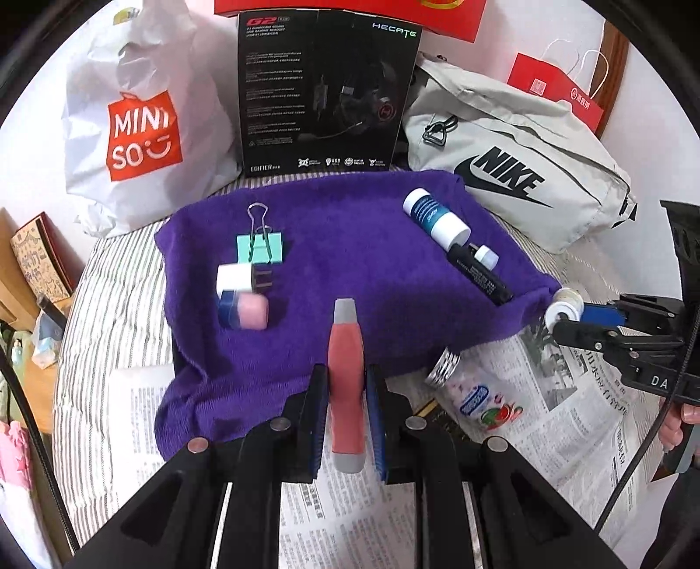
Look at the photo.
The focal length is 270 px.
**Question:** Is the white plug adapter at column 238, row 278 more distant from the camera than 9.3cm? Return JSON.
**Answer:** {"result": true}

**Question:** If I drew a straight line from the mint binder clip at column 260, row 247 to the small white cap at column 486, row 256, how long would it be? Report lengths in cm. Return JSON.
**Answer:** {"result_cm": 22.1}

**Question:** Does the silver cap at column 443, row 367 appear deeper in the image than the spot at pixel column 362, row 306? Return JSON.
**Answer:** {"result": false}

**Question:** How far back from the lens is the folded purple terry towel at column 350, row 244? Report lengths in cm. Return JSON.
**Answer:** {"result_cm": 25.9}

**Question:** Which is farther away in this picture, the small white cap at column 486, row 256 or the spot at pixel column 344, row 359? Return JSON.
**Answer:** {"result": "small white cap at column 486, row 256"}

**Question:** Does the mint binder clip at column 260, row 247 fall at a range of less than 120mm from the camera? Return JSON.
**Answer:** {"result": false}

